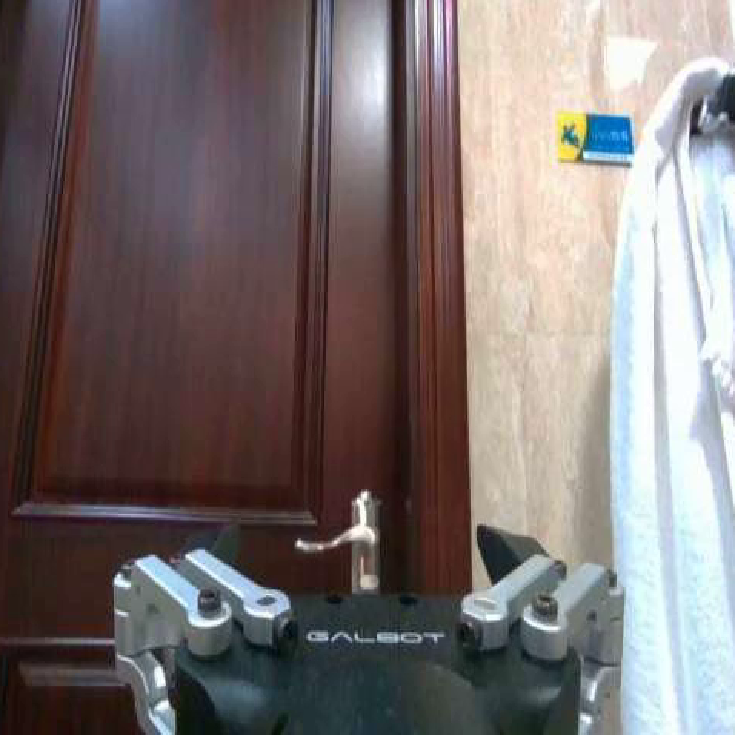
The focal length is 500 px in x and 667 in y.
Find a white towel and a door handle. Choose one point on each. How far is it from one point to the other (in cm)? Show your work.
White towel: pixel (715, 319), depth ≈ 50.1 cm
Door handle: pixel (360, 535), depth ≈ 71.7 cm
Difference across the image ≈ 40.9 cm
Depth difference = 71.7 - 50.1 = 21.6 cm
Distance = √(difference across the image² + depth difference²) = √(40.9² + 21.6²) = 46.3 cm
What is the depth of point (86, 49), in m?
0.849
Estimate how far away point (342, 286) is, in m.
0.810
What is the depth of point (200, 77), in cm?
85.6
